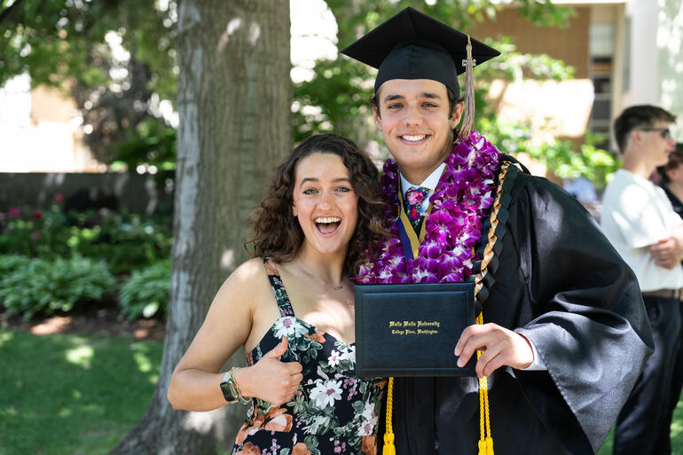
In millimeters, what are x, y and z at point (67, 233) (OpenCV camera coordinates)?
(-4722, 107, 11836)

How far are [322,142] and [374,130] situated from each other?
19.0 feet

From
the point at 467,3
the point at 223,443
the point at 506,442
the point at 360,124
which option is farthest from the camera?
the point at 467,3

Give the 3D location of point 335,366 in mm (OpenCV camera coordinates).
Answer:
(-18, 446, 2197)

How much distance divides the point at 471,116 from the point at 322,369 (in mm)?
1012

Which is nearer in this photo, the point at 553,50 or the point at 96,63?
the point at 553,50

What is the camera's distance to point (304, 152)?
2395 millimetres

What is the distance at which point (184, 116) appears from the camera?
4133mm

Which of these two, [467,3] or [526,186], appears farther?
[467,3]

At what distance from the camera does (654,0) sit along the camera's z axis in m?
12.3

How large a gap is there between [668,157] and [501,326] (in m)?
3.35

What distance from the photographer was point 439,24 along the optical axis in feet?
8.09

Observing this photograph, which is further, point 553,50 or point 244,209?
point 553,50

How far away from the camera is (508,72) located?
349 inches

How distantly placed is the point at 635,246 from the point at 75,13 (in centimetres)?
772

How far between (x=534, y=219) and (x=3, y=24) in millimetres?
6707

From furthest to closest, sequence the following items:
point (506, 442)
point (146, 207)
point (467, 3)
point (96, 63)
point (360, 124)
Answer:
point (96, 63) > point (146, 207) > point (467, 3) > point (360, 124) > point (506, 442)

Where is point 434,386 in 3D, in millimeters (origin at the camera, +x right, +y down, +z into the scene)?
(298, 511, 2207)

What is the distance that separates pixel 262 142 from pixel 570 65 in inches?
620

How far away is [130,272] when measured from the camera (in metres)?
10.6

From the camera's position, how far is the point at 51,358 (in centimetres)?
718

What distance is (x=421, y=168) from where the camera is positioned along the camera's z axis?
7.96ft

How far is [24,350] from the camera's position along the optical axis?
741 centimetres
